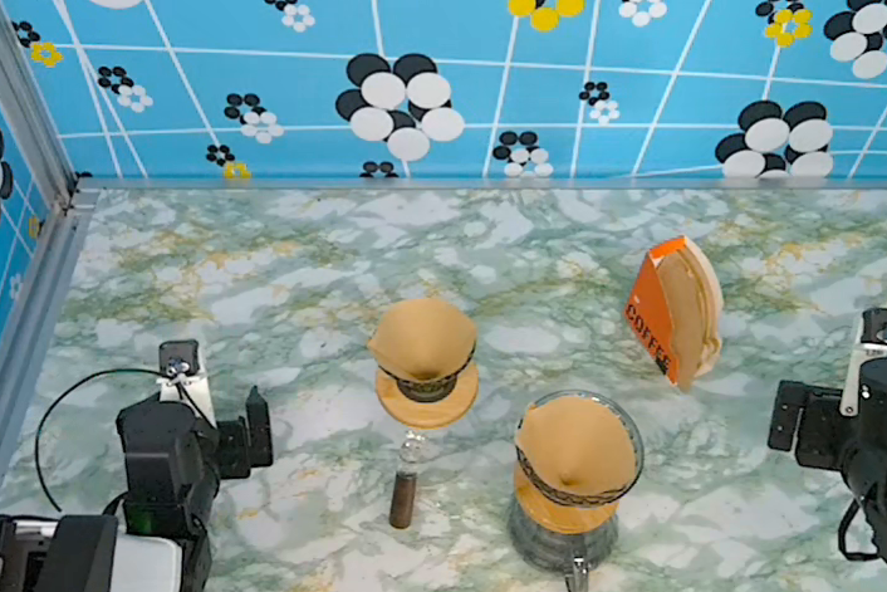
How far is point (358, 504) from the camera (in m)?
0.948
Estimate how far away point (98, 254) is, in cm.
115.7
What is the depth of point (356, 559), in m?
0.912
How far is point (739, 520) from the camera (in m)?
0.933
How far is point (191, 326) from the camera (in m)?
1.096
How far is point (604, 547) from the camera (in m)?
0.886
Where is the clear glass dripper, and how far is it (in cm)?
(581, 448), 82.9 cm
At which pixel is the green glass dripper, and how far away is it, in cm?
(416, 390), 89.8 cm
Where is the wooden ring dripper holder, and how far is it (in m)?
(445, 412), 0.880 m
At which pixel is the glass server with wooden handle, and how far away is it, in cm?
(403, 489), 87.8 cm
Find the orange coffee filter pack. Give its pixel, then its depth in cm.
(676, 294), 102.3 cm
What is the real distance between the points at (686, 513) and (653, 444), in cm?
8.1
